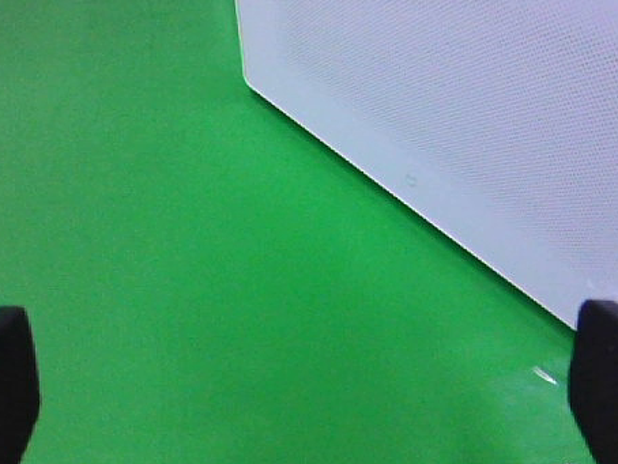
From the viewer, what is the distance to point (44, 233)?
0.464 m

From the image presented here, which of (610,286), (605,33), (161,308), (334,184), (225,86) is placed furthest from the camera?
(225,86)

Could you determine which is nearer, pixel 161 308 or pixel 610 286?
pixel 610 286

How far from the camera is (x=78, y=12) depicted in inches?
24.90

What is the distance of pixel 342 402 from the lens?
381 millimetres

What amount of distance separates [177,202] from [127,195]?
0.038 m

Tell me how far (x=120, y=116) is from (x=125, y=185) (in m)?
0.079

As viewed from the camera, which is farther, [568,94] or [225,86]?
[225,86]

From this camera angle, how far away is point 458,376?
1.276 ft

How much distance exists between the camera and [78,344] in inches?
16.13

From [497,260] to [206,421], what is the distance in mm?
196

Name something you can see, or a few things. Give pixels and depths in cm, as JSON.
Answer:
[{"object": "microwave door", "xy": [501, 70], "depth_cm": 32.5}]

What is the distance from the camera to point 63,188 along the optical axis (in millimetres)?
490

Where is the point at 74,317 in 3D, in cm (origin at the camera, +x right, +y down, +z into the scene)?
(-14.5, 5.2, 42.1)

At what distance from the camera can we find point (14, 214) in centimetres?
47.7

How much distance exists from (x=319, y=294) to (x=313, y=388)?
6.2 cm

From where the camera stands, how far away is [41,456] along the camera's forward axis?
0.369 meters

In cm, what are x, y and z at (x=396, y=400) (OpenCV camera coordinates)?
(4.8, 9.2, 38.1)
